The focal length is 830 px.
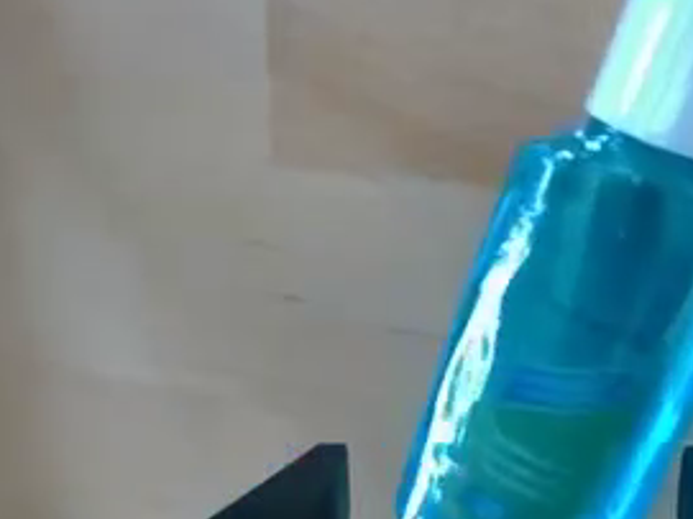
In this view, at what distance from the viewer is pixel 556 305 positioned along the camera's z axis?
0.332 feet

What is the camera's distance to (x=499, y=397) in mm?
107

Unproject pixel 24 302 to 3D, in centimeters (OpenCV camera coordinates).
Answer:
(-5.8, 0.8, 15.7)

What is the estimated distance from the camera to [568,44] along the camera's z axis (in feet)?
0.36

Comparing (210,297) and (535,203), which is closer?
(535,203)

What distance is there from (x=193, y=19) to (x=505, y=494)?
0.08m

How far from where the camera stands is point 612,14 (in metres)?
0.10

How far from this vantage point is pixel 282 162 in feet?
0.42

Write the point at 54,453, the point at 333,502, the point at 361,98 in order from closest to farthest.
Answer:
the point at 333,502 → the point at 361,98 → the point at 54,453

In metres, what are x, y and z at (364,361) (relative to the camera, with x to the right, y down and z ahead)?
(0.003, 0.017, 0.134)

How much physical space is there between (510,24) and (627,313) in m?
0.04

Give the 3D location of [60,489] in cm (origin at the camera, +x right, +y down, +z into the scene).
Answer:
(-5.7, 4.7, 16.9)

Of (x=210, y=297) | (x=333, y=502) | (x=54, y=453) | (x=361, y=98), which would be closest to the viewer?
(x=333, y=502)

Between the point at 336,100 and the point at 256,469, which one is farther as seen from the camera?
the point at 256,469

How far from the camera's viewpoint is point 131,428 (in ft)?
0.52

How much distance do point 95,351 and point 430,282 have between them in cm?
6.6

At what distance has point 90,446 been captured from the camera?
16.3 cm

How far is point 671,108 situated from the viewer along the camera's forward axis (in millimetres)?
94

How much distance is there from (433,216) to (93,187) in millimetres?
59

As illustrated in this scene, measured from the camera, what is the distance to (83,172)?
0.14 metres
